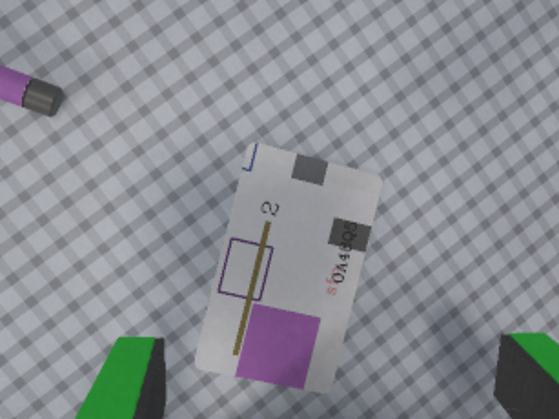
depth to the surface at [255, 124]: 8.2in
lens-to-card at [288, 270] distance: 8.4in
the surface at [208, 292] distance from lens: 8.2in
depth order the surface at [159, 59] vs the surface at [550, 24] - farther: The surface at [550, 24]
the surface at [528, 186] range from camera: 9.2in
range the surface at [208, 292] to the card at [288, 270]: 1.2in
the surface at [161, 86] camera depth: 7.9in
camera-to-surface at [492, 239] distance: 9.1in
